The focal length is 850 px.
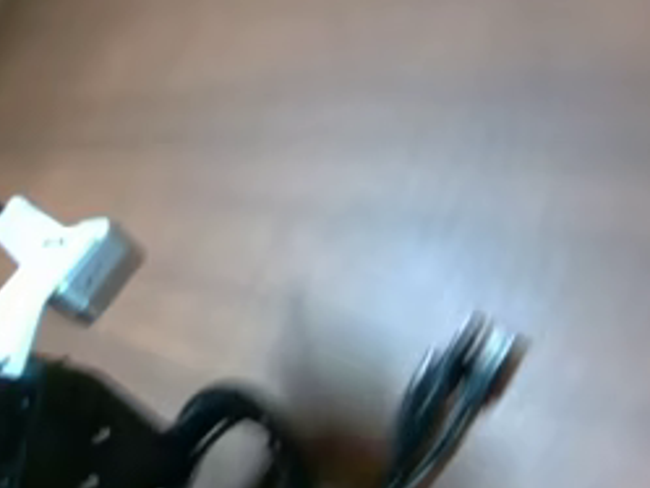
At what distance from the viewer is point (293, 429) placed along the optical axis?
41.0 cm

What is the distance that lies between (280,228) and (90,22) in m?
0.392

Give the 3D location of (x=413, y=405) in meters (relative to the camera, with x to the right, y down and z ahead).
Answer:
(0.037, 0.070, 0.373)

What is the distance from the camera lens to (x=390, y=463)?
36.9 centimetres

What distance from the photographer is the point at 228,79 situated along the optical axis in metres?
0.568

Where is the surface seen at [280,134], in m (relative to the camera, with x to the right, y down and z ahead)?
(-0.028, -0.066, 0.508)

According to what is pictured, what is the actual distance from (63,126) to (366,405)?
433 mm

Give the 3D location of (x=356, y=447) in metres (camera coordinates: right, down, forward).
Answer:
(0.013, 0.091, 0.384)

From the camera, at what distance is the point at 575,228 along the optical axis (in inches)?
14.12

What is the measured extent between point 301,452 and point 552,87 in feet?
0.668

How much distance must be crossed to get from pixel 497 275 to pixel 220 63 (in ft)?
0.946

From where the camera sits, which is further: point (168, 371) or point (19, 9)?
point (19, 9)

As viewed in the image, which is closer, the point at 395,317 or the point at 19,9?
the point at 395,317

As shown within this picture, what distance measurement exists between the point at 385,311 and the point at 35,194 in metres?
0.401

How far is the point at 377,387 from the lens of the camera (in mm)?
390

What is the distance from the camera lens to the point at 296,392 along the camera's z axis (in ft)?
1.376

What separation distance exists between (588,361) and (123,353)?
294 millimetres

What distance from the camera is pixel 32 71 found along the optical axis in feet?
2.619

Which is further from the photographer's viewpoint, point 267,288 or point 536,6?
point 267,288

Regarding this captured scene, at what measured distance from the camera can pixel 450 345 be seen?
374 millimetres

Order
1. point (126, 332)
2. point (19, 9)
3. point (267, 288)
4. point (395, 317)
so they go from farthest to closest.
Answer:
point (19, 9) > point (126, 332) > point (267, 288) > point (395, 317)

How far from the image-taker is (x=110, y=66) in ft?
2.269

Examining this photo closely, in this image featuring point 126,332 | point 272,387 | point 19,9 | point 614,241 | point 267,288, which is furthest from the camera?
point 19,9
